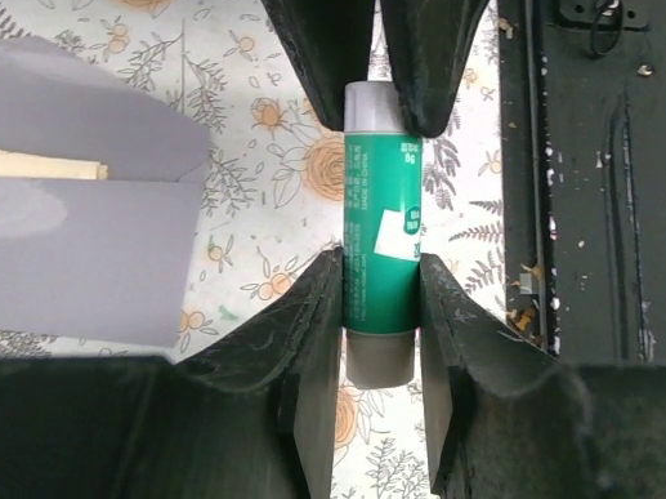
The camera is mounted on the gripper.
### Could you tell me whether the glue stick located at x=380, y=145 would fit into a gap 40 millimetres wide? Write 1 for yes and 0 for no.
1

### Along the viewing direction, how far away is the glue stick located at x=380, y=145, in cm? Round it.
around 13 centimetres

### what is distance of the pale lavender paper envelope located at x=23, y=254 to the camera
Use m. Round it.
around 0.30 metres

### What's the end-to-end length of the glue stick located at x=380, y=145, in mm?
around 73 millimetres

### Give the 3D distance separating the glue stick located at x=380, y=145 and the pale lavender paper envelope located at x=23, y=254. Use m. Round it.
around 0.27 metres

